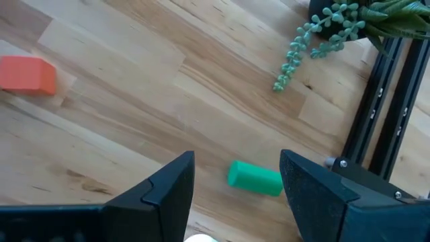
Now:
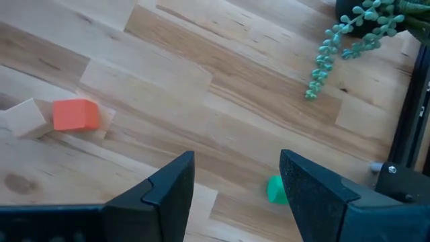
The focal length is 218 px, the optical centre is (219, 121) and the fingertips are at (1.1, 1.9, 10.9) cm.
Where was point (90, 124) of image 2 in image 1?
[45, 88]
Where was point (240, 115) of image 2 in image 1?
[209, 98]
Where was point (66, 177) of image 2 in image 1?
[10, 144]
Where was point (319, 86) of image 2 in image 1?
[286, 79]
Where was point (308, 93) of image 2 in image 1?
[276, 85]
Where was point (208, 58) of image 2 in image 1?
[182, 38]
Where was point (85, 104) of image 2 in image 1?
[41, 65]
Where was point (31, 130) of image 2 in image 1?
out of view
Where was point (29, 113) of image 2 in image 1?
out of view
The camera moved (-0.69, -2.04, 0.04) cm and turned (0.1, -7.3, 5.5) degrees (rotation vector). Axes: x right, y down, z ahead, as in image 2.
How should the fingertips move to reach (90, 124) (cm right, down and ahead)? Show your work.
Match in image 1: (45, 88)
Lens distortion: small
Without the rotation = (45, 88) rotated by (-0.1, 7.3, -5.5) degrees = (84, 105)
Disparity in y = 105 - 124 = -19 px
Pixels from centre = 105 - 121 = -16 px
Depth = (focal length · move down - pixels from centre · move ahead) / disparity = (218 · (-2.04) - (-16) · 0.04) / (-19) = (-444.72 - (-0.64)) / (-19) = -444.08 / (-19) = 23.4 cm
Right of the camera ≈ -14.0 cm
Down from the camera ≈ 0.4 cm
From the fingertips = (right, down, depth) - fingertips = (-14.0, 0.4, 23.4) - (1.1, 1.9, 10.9) = (-15.1, -1.5, 12.5) cm
Would the fingertips close on that exact spot? no
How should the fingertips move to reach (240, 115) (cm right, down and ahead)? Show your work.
Match in image 1: (209, 98)
Lens distortion: small
Without the rotation = (209, 98) rotated by (-0.1, 7.3, -5.5) degrees = (235, 98)
Disparity in y = 98 - 115 = -17 px
Pixels from centre = 98 - 121 = -23 px
Depth = (focal length · move down - pixels from centre · move ahead) / disparity = (218 · (-2.04) - (-23) · 0.04) / (-17) = (-444.72 - (-0.92)) / (-17) = -443.8 / (-17) = 26.1 cm
Right of the camera = (x - centre x) · depth / focal length = (240 - 219) · 26.1 / 218 = 2.5 cm
Down from the camera = (y - centre y) · depth / focal length = (115 - 121) · 26.1 / 218 = -0.7 cm
From the fingertips = (right, down, depth) - fingertips = (2.5, -0.7, 26.1) - (1.1, 1.9, 10.9) = (1.4, -2.6, 15.2) cm
Would the fingertips close on that exact spot? no
